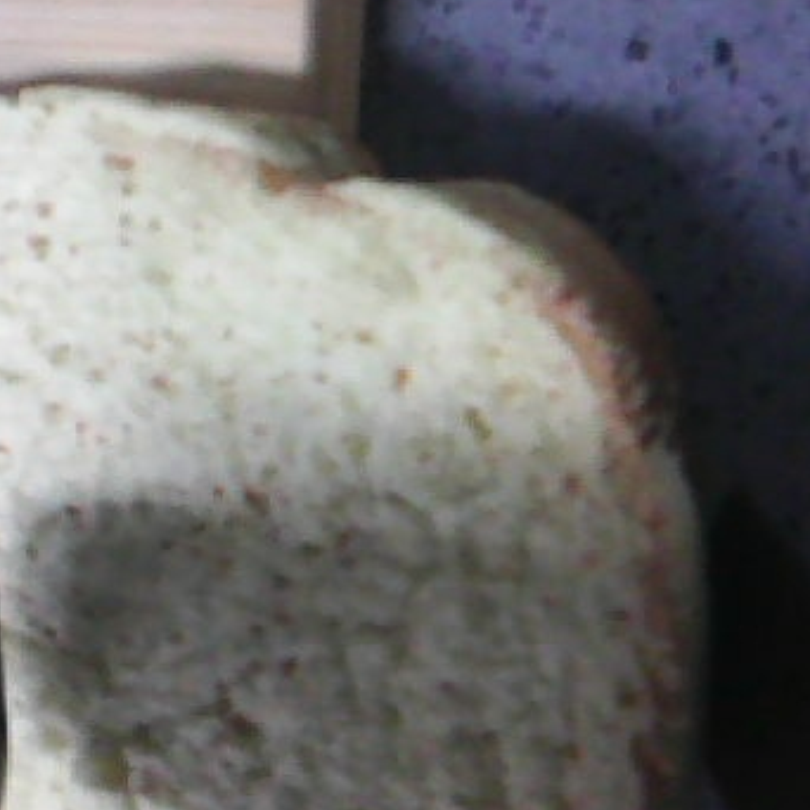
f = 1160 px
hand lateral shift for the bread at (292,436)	left: 0.2 inches
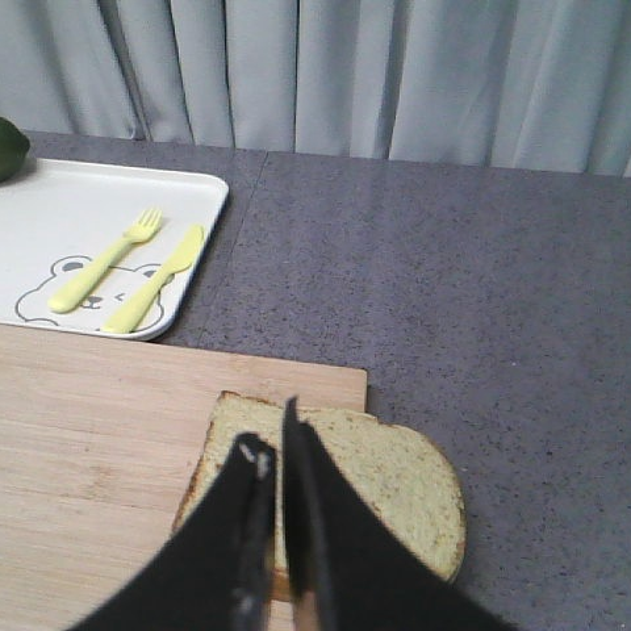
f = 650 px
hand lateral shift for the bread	right: 2.7 inches
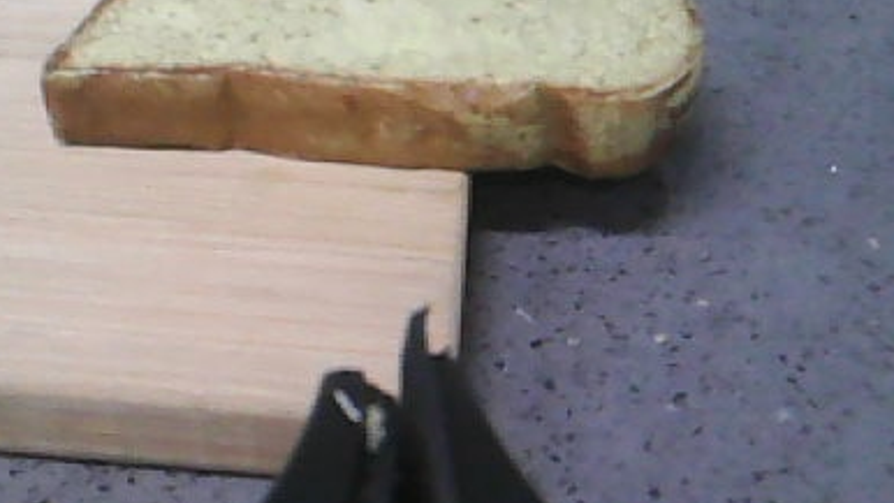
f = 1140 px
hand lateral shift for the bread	right: 0.2 inches
